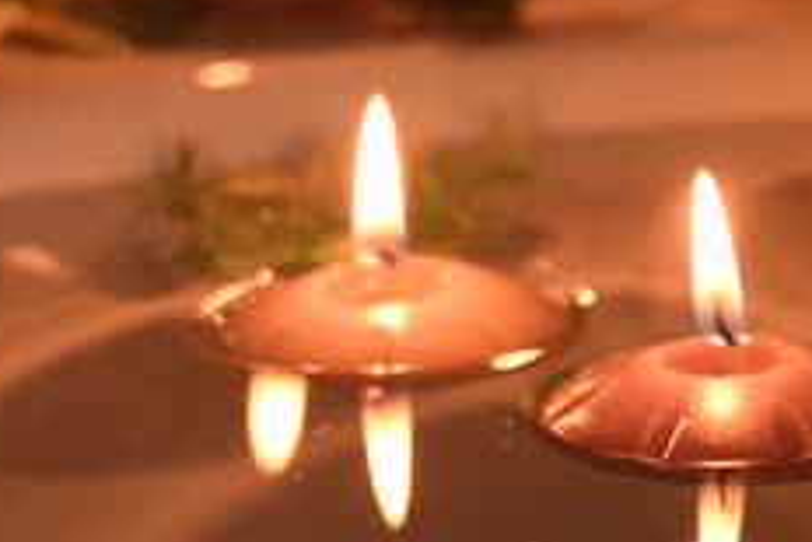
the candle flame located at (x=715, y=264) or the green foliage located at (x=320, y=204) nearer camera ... The candle flame
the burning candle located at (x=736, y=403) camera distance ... 41 centimeters
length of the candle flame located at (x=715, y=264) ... 2 centimeters
